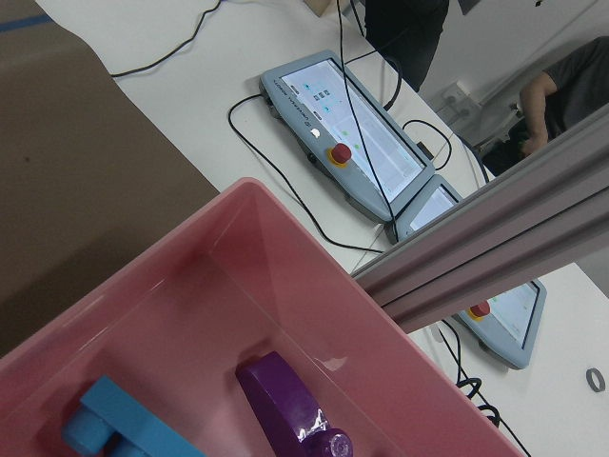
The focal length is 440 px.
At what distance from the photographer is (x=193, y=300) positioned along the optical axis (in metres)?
0.358

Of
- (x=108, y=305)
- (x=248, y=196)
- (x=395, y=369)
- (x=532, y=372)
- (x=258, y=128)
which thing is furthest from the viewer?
(x=532, y=372)

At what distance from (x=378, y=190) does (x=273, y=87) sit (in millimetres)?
226

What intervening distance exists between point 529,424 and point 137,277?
654 mm

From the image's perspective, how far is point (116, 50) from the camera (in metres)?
0.591

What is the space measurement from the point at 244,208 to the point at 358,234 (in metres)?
0.359

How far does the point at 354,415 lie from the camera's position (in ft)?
1.272

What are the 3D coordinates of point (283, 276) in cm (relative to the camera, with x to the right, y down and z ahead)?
(-1.7, 3.6, 35.4)

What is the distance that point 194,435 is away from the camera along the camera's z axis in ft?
1.024

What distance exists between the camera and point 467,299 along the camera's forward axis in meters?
0.310

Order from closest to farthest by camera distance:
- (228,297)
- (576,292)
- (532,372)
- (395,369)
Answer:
(395,369) < (228,297) < (532,372) < (576,292)

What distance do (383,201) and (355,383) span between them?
1.187 feet

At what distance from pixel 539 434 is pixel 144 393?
2.045ft

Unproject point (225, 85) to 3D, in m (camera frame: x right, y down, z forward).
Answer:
(-0.121, -0.221, 0.670)

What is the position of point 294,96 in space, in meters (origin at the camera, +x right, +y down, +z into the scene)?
(-0.016, -0.211, 0.694)

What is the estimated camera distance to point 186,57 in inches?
25.78

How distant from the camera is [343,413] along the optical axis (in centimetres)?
38.2

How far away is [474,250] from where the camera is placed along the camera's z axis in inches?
11.26

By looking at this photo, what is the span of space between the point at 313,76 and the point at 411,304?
20.58 inches

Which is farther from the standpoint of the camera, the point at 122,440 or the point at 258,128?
the point at 258,128

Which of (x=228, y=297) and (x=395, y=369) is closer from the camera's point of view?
(x=395, y=369)

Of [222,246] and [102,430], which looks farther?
[222,246]

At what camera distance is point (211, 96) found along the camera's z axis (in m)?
0.644
